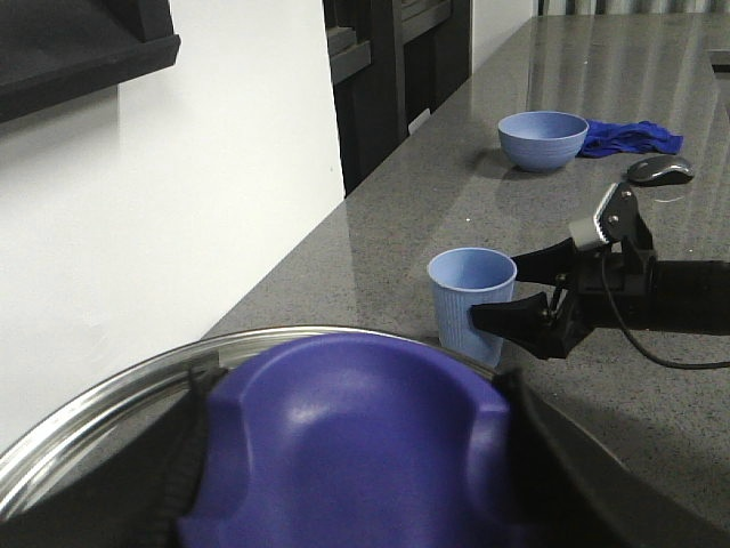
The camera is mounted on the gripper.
Choose the object that is smaller in real life, the blue bowl at (543, 153) or the computer mouse.
a: the blue bowl
b: the computer mouse
b
Someone wants to drag the computer mouse to the light blue cup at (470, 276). Do they drag it right or left in the picture?
a: left
b: right
a
Horizontally in the photo, is the path from the light blue cup to the blue cloth at (607, 139) to the right or to the left?
a: right
b: left
a
To put the computer mouse at the light blue cup, which way in the frame must it move? Choose up or down.
a: up
b: down
b
hey, in this photo is the computer mouse on the left or right side of the blue bowl at (543, 153)?
a: left
b: right
b
Is the light blue cup farther from the camera or closer to it than the blue cloth at (607, 139)?
a: farther
b: closer
b
As the frame is displayed, does the light blue cup sit down or up from the blue cloth at (607, 139)?
a: down
b: up
a
is the computer mouse closer to the camera than the light blue cup or farther? choose one please
a: closer
b: farther
b
